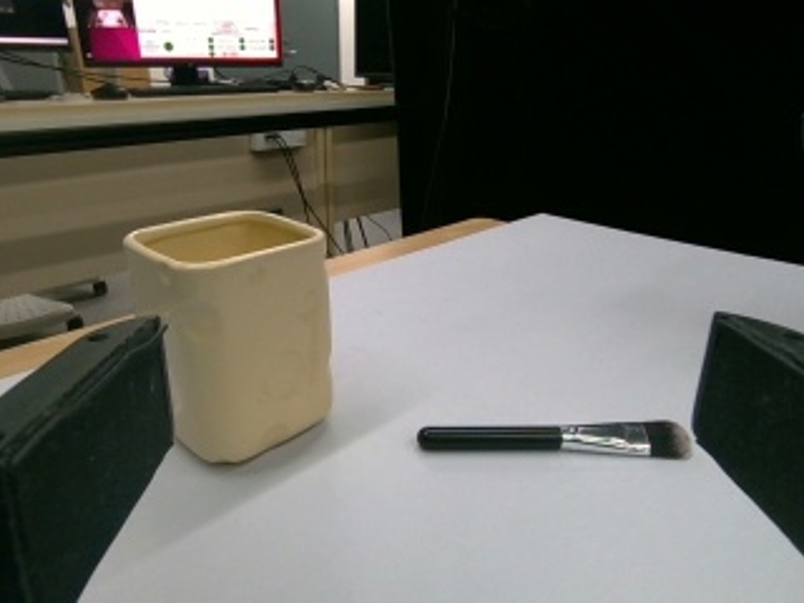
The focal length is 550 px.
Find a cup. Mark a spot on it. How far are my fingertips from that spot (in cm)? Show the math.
Where the fingertips would meet: at (419, 336), depth ≈ 11.4 cm
Cup: at (232, 330), depth ≈ 24.3 cm
Forward = object depth − fingertip depth = 24.3 − 11.4 = 12.9 cm
Right of the fingertips ≈ -7.2 cm
Down from the fingertips ≈ 0.6 cm
Total distance = √(forward² + right² + down²) = √(12.9² + (-7.2)² + 0.6²) = 14.8 cm
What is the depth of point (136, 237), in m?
0.272
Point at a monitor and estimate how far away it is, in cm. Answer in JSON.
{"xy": [179, 28], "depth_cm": 168.6}
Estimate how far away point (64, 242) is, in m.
1.336
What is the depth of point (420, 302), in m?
0.469
